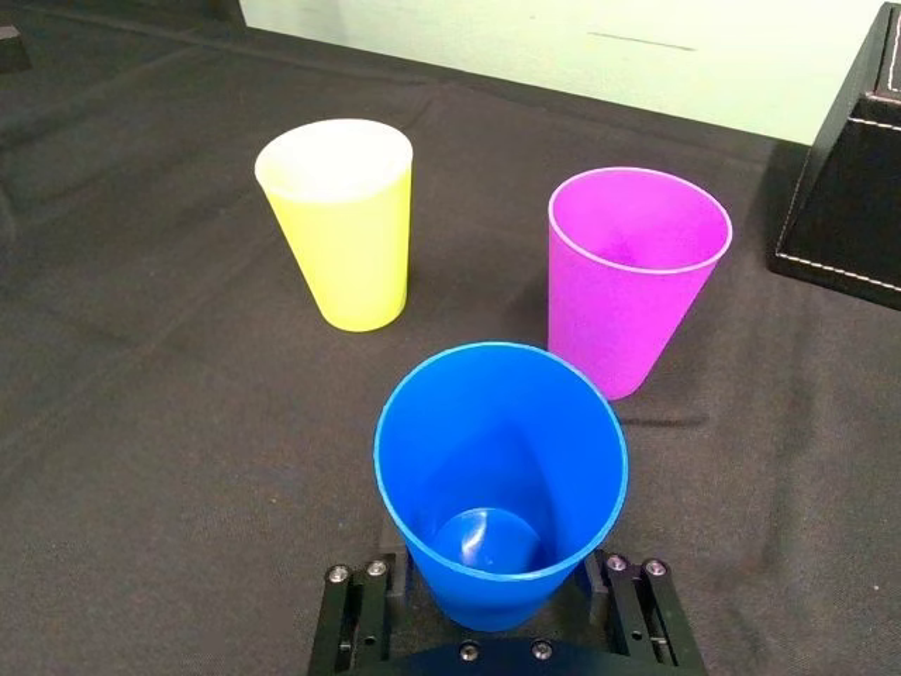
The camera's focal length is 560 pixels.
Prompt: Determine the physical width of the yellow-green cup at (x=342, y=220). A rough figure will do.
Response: Probably around 57 mm.

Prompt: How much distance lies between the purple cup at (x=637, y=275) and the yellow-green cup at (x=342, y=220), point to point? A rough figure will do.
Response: About 110 mm.

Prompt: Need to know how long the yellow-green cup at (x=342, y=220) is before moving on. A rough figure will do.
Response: I make the yellow-green cup at (x=342, y=220) about 93 mm.

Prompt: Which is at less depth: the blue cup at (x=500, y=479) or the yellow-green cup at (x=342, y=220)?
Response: Closer: the blue cup

